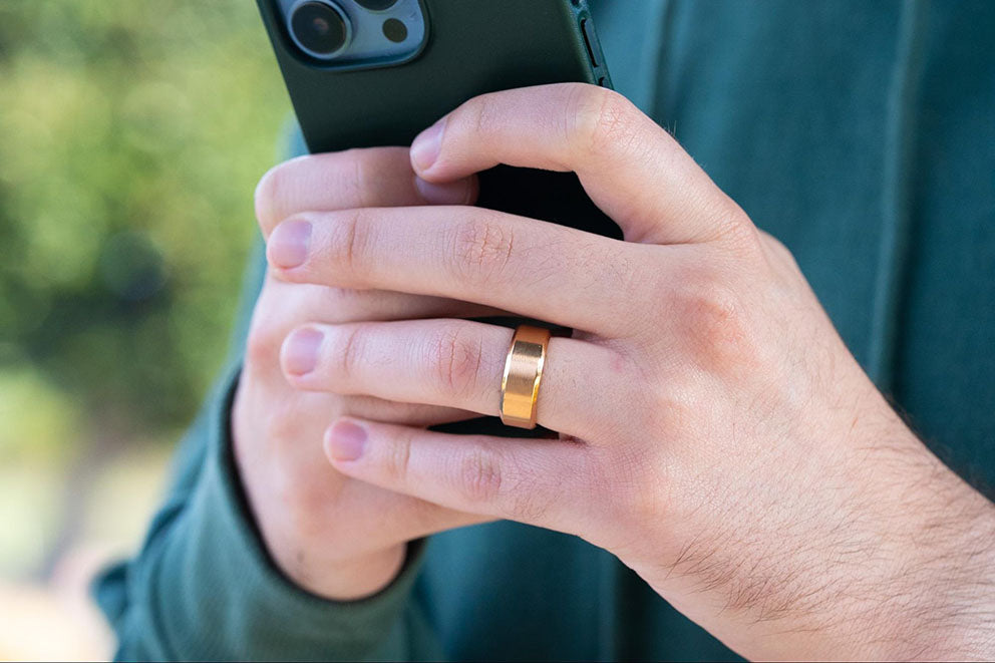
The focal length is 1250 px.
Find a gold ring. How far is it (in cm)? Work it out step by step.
Pixel: (523, 376)
Opposite edges: (514, 425), (532, 326)
Size in pixels = sqrt((532 - 514)^2 + (425 - 326)^2) = 101 px
Physical size ≈ 2.2 cm
Depth = focal length * physical size / size in pixels = 1250 * 2.2 / 101 = 27.2 cm
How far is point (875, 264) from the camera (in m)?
0.376
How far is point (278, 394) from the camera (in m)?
0.334
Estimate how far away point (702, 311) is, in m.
0.270
